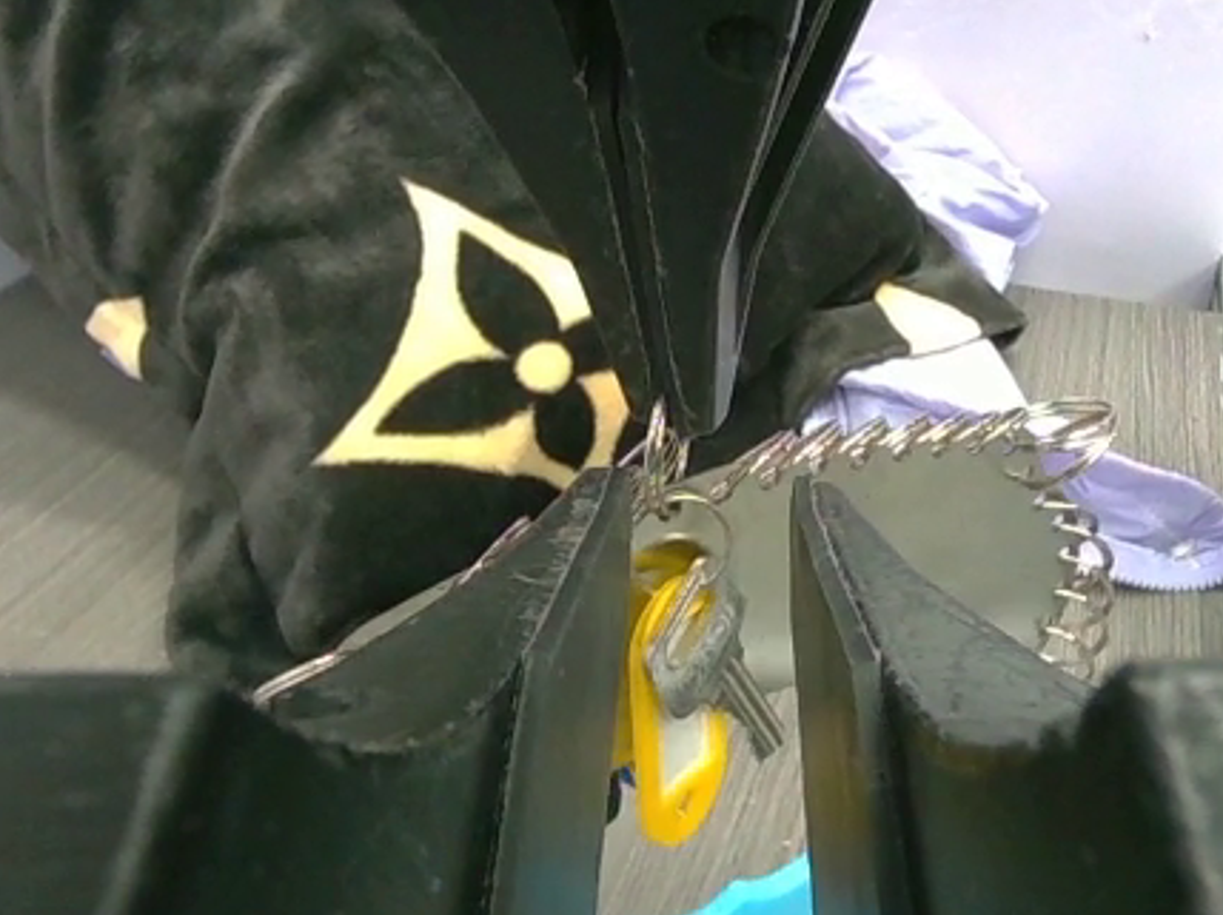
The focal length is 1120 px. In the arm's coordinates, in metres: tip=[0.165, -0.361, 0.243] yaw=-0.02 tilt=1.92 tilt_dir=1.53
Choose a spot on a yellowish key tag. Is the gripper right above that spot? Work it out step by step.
Yellowish key tag: pixel (679, 753)
Where the gripper would land: (704, 493)
Error right in the image ≈ -0.007 m
Error up in the image ≈ -0.002 m
Image right, in the arm's axes = (cos(yaw), sin(yaw)) = (cos(-0.02), sin(-0.02)) = (1.000, -0.020)
Image up, in the arm's axes = (-sin(yaw), cos(yaw)) = (0.020, 1.000)
Move = error right × image right + error up × image up = -0.007 × (1.000, -0.020) + (-0.002) × (0.020, 1.000) = (-0.007, -0.002) m
Goal = tip + move = (0.165, -0.361) + (-0.007, -0.002) = (0.158, -0.363) m
Length of the move = √((-0.007)² + (-0.002)²) = 0.007 m
Lined up (within 0.02 m)? 0.007 < 0.02, so yes
